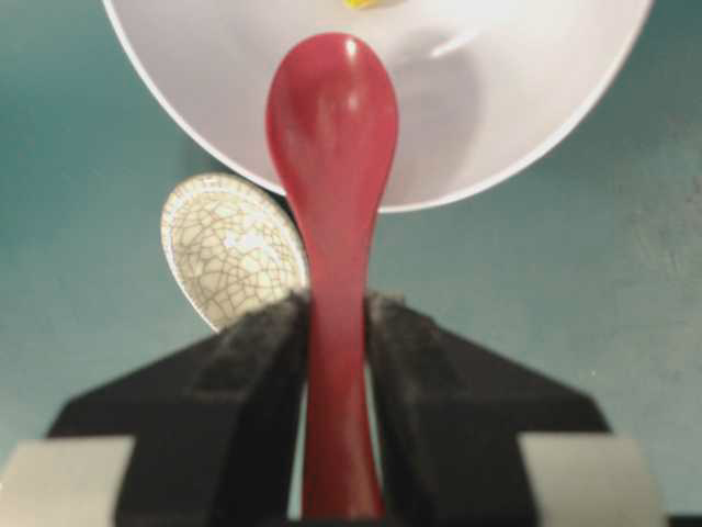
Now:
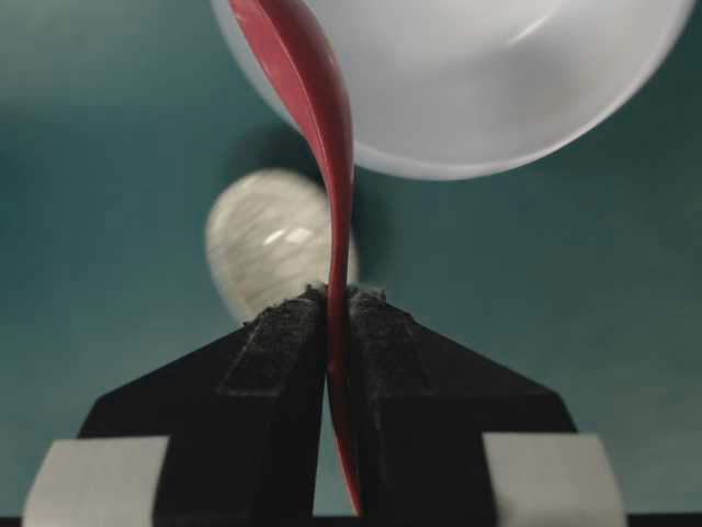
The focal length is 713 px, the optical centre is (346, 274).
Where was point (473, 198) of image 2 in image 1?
hidden
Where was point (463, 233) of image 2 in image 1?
hidden
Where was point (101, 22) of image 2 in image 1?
out of view
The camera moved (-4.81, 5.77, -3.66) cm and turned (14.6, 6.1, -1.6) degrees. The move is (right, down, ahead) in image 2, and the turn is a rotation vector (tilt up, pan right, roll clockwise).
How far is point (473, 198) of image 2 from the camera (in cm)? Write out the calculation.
Same point in image 1: hidden, so can't triangulate
Estimated depth: about 31.4 cm
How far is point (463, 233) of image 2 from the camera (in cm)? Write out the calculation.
Same point in image 1: hidden, so can't triangulate
Estimated depth: about 32.0 cm
